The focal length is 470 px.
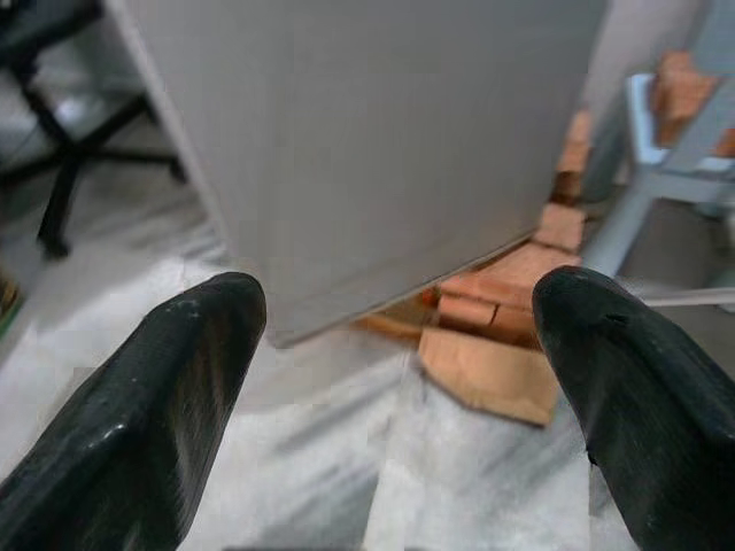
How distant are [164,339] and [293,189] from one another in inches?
15.42

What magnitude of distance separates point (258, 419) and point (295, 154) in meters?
0.579

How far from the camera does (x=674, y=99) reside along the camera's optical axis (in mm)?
674

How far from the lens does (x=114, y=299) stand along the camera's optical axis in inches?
41.05

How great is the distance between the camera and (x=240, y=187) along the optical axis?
0.413 meters

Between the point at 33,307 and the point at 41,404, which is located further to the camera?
the point at 33,307

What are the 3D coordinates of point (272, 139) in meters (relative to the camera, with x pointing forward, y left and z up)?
(0.398, 0.084, 0.115)

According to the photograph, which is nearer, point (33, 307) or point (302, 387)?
point (302, 387)

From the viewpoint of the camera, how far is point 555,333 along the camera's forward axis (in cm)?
9.3

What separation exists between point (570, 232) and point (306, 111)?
0.574m

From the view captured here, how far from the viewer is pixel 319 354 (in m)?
0.911

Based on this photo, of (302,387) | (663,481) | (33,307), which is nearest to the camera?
(663,481)

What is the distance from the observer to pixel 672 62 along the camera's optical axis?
67.0 cm

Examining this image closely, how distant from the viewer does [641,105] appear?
0.832m

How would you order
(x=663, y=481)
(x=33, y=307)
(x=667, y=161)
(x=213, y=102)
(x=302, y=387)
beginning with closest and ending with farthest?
(x=663, y=481), (x=213, y=102), (x=667, y=161), (x=302, y=387), (x=33, y=307)

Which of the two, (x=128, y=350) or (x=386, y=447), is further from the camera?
(x=386, y=447)

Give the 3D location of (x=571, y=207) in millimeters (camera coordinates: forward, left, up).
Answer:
(936, -401, 136)

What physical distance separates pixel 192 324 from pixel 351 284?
20.82 inches

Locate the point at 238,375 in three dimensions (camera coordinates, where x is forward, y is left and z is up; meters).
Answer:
(0.093, 0.026, -0.020)

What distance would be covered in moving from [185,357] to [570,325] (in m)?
0.065

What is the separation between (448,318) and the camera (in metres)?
0.850

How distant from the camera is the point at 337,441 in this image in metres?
0.806

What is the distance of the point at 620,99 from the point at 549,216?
38.9 centimetres
